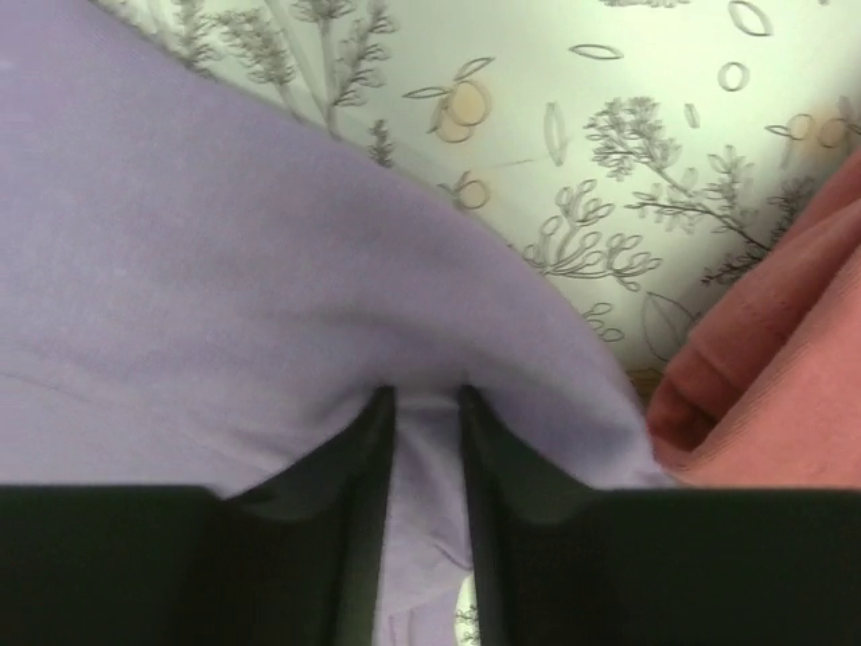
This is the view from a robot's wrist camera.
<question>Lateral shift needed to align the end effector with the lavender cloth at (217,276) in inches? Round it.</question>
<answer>2 to the left</answer>
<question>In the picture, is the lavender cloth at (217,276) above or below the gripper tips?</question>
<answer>above</answer>
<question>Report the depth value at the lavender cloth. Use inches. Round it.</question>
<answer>5</answer>
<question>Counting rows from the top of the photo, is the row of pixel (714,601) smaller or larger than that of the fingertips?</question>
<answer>larger</answer>
